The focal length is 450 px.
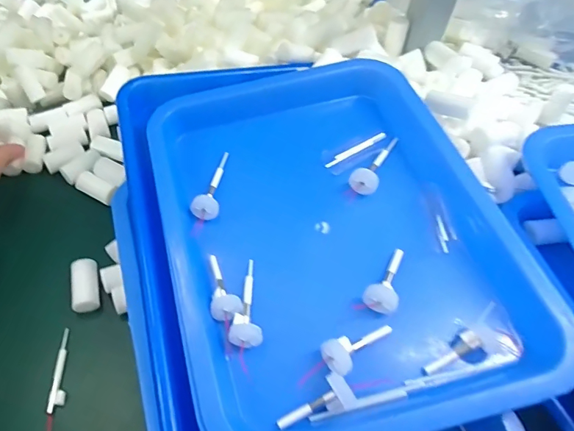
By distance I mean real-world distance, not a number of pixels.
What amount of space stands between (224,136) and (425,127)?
0.162 meters

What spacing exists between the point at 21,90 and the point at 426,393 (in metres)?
0.476

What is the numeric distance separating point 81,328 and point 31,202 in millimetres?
153

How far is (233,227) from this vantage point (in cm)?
33.8

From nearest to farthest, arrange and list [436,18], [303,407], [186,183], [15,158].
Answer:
[303,407], [186,183], [15,158], [436,18]

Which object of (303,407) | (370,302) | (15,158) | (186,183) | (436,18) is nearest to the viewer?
(303,407)

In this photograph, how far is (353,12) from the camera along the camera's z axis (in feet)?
1.954

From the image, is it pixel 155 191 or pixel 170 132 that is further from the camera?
pixel 170 132

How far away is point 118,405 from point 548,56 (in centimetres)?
59.4

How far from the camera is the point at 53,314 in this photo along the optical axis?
0.335 m

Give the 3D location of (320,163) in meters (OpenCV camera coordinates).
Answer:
(0.024, -0.043, 0.374)

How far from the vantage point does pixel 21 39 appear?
1.520 ft

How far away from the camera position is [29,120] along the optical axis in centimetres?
44.2

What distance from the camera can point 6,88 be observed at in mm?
444

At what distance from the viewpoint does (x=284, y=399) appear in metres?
0.281

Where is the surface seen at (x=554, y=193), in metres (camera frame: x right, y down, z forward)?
(0.198, -0.018, 0.380)

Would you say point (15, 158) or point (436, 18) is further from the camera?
point (436, 18)

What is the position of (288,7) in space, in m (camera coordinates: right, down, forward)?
(-0.001, -0.272, 0.581)

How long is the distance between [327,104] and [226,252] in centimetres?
16.2

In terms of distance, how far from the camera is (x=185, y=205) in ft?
1.092

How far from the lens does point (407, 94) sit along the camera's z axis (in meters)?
0.393

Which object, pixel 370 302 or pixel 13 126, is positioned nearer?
pixel 370 302

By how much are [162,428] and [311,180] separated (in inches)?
8.21
